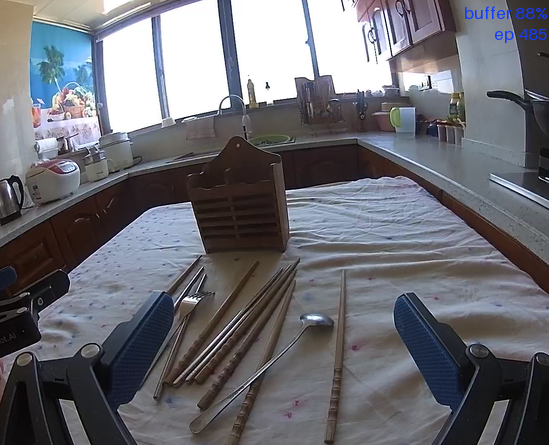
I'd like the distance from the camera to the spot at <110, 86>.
2.02 meters
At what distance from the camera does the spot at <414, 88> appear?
1.58 meters
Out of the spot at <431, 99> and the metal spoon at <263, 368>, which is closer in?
the metal spoon at <263, 368>
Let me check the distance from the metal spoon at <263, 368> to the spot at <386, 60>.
1.69 meters
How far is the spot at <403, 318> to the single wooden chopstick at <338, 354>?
0.15 meters
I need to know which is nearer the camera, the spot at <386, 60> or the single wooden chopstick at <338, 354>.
the single wooden chopstick at <338, 354>
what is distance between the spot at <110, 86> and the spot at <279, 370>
2.79 meters
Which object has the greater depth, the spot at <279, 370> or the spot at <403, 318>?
the spot at <279, 370>
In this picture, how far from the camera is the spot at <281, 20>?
1.76 meters
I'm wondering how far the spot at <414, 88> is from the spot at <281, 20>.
1.18 meters
